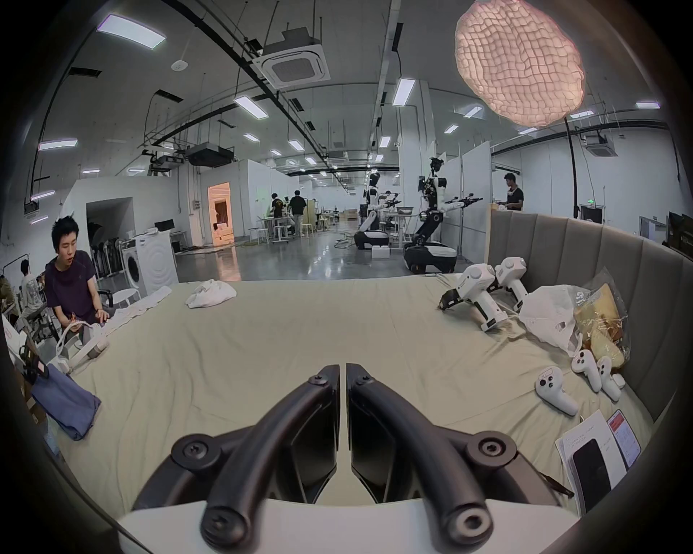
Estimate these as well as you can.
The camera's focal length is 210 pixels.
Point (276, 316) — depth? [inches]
Approx. 26.1 in.
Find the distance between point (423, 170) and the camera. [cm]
Approx. 507.2 cm.
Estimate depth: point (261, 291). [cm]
Approx. 89.2 cm.
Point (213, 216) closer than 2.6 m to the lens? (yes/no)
No.
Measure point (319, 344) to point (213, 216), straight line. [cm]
Approx. 786.3 cm.
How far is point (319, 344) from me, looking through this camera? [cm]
Approx. 51.4 cm.
